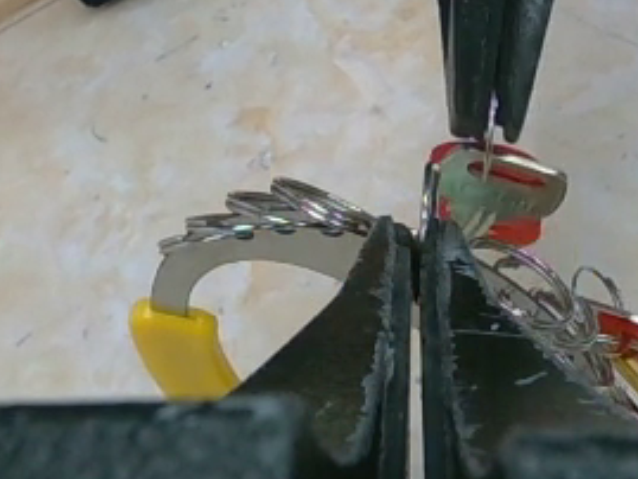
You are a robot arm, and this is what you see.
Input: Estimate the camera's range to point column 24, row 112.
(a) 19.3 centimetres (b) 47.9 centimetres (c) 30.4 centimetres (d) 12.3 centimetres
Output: (b)
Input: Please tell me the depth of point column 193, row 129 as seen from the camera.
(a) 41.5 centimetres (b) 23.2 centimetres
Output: (a)
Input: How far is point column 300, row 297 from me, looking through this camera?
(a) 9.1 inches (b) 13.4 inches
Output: (b)
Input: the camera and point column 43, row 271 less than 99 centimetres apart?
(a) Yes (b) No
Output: (a)
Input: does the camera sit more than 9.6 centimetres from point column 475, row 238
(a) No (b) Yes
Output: (b)
